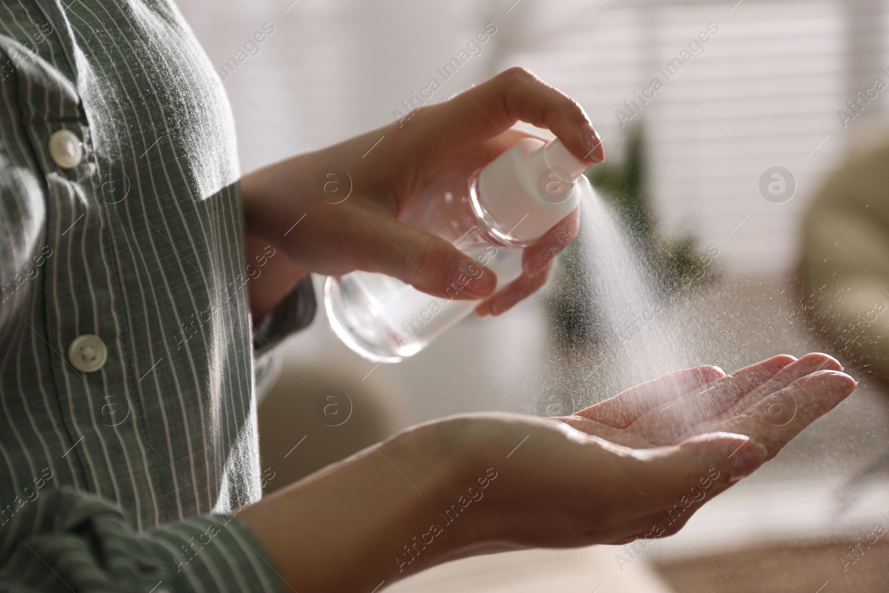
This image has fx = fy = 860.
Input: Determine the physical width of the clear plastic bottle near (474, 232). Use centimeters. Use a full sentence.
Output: The breadth of the clear plastic bottle near (474, 232) is about 5.4 centimeters.
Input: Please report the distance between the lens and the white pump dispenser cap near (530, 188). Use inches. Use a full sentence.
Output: Seen from the camera, the white pump dispenser cap near (530, 188) lies at a depth of 13.6 inches.
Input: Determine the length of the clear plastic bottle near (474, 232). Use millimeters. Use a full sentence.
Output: The true length of the clear plastic bottle near (474, 232), not its pixel size, is 131 millimeters.
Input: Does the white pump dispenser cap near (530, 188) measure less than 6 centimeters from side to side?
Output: yes
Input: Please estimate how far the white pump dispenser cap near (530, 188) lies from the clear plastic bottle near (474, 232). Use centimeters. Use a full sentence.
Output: Between the white pump dispenser cap near (530, 188) and the clear plastic bottle near (474, 232), the distance is 4.1 centimeters.
